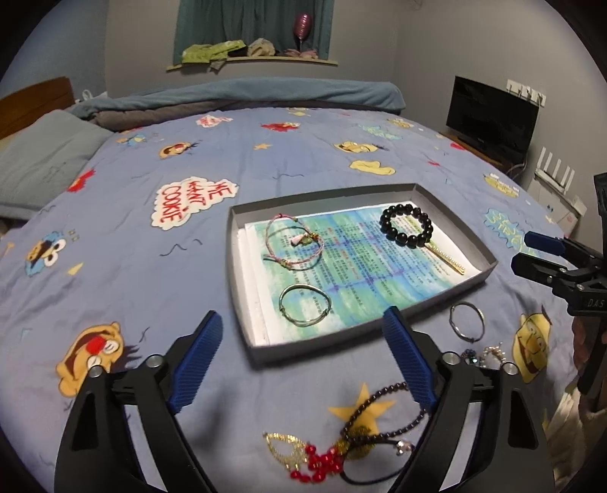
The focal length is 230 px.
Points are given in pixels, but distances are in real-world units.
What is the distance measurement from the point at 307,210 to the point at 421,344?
25.8 centimetres

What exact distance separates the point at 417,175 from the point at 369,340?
1.349ft

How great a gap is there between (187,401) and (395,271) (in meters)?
0.240

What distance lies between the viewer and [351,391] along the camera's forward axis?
155 millimetres

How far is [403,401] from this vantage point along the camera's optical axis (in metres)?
0.148

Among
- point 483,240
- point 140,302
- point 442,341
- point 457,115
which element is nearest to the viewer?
point 442,341

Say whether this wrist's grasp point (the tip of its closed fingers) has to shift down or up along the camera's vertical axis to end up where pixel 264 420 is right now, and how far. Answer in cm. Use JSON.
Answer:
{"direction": "down", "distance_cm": 8.9}

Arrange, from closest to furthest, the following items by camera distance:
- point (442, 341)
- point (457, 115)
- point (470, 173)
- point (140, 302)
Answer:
1. point (442, 341)
2. point (140, 302)
3. point (470, 173)
4. point (457, 115)

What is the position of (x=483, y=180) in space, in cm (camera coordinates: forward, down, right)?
(50.2, -20.1, 51.6)

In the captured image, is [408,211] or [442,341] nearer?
[442,341]

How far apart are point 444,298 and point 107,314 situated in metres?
0.357

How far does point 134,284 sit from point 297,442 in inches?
9.20

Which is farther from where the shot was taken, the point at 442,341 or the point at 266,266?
the point at 266,266

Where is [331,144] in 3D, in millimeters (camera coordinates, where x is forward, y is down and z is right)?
(567, -278, 75)

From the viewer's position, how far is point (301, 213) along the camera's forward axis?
1.033ft

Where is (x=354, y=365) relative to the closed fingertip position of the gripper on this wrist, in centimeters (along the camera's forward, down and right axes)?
(4.1, 5.8, 4.2)

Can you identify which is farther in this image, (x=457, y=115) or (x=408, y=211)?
(x=457, y=115)

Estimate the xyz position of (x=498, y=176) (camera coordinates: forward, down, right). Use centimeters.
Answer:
(56.0, -25.2, 66.5)

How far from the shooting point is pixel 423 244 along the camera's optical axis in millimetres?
282

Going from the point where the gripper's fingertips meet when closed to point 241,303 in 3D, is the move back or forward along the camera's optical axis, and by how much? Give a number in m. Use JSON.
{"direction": "forward", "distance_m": 0.062}

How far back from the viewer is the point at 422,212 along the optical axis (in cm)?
33.5

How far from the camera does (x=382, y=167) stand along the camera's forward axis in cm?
46.7

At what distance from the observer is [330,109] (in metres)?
1.006

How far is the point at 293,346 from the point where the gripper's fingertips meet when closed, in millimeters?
45

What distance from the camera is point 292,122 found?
2.398ft

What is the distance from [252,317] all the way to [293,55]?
262.6 cm

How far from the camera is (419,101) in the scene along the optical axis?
1.644 metres
